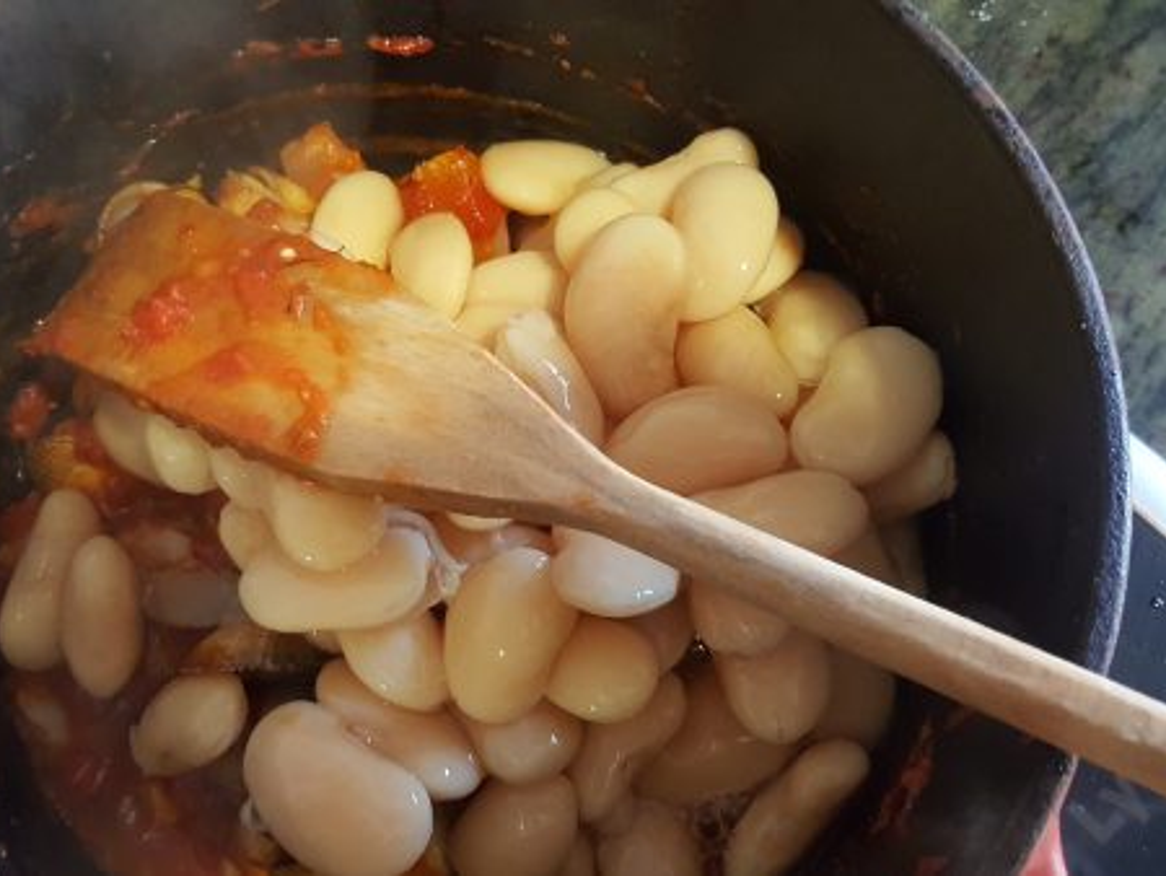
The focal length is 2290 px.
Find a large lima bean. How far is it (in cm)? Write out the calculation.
Location: (628, 312)
Edge pixels: (620, 415), (636, 216)
Span in pixels = √((636 − 620)² + (415 − 216)²) = 200 px
Real span ≈ 3.0 cm
Distance = focal length × real span ÷ span in pixels = 2290 × 3.0 ÷ 200 = 34.4 cm
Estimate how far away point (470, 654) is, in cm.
32.9
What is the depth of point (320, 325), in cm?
33.1
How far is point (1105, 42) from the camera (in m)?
0.40
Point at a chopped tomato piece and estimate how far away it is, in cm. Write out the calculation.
Location: (454, 195)
Edge pixels: (415, 167), (498, 234)
Span in pixels = √((498 − 415)² + (234 − 167)²) = 107 px
Real span ≈ 1.7 cm
Distance = focal length × real span ÷ span in pixels = 2290 × 1.7 ÷ 107 = 36.4 cm
